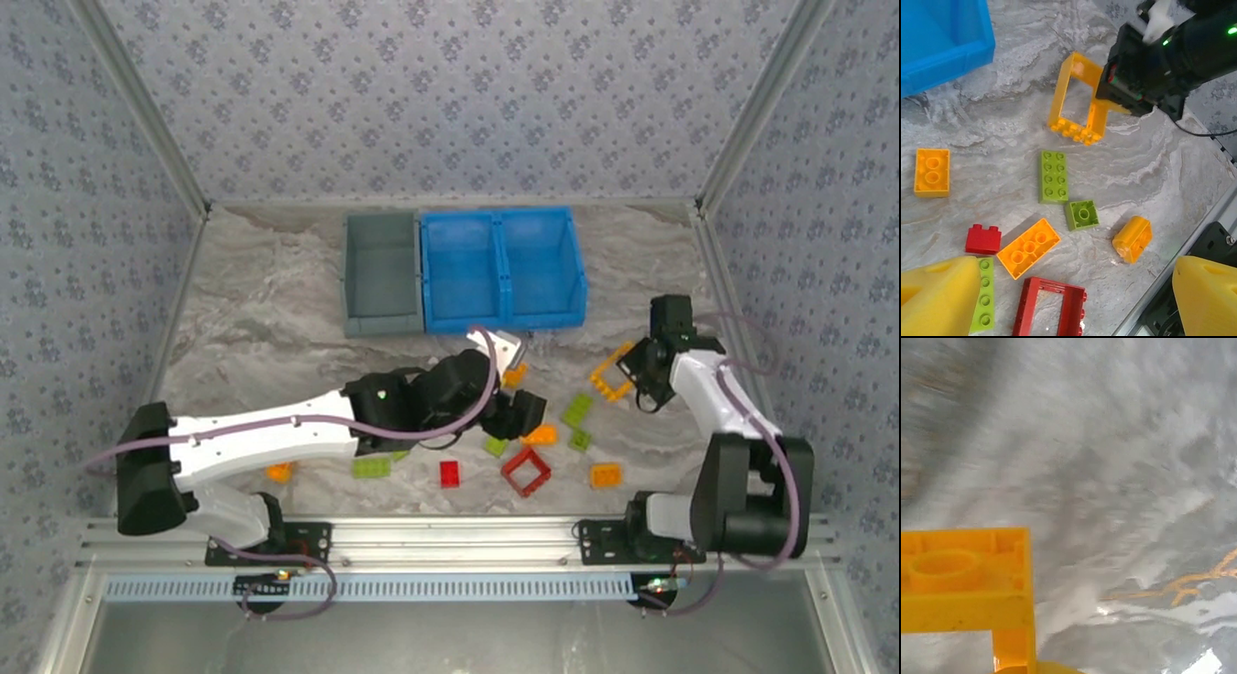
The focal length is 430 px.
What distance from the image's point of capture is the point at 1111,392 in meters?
0.127

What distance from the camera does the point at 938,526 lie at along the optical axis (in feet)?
0.456

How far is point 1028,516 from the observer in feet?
0.442

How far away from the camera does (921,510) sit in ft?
0.456

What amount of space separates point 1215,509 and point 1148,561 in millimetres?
24

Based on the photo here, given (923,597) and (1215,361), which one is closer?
(923,597)

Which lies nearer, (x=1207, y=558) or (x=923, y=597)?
(x=923, y=597)

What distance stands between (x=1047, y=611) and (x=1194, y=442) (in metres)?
0.068

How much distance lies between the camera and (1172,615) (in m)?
0.133

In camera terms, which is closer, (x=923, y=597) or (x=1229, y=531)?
(x=923, y=597)

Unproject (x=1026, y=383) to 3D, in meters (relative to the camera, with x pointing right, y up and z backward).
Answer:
(-0.013, 0.036, -0.129)

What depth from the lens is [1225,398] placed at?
0.123m

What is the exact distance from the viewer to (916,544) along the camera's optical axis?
0.086 metres

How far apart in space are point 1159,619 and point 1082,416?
0.066 metres

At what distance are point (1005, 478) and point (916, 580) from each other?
0.069 meters

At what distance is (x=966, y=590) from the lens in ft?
0.228

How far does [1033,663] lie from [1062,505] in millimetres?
72

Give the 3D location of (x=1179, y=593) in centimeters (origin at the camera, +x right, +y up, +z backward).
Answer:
(3.3, -2.6, -13.2)

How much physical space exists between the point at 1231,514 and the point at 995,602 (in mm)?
88

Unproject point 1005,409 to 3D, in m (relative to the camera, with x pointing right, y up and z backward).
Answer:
(-0.019, 0.029, -0.131)

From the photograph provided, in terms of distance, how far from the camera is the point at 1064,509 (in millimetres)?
133
